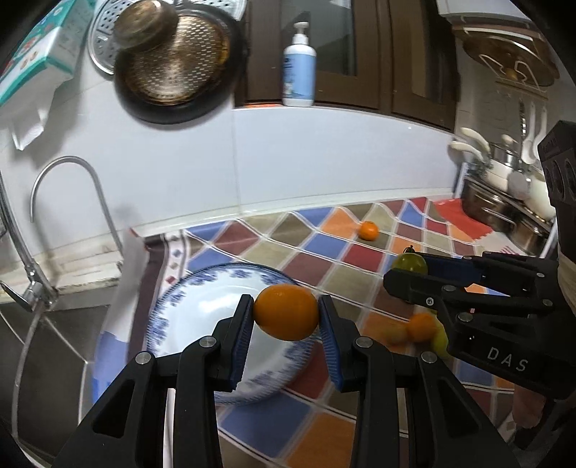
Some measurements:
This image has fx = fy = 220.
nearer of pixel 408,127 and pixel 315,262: pixel 315,262
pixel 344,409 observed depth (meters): 0.172
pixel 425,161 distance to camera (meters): 0.510
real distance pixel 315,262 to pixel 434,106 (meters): 0.653
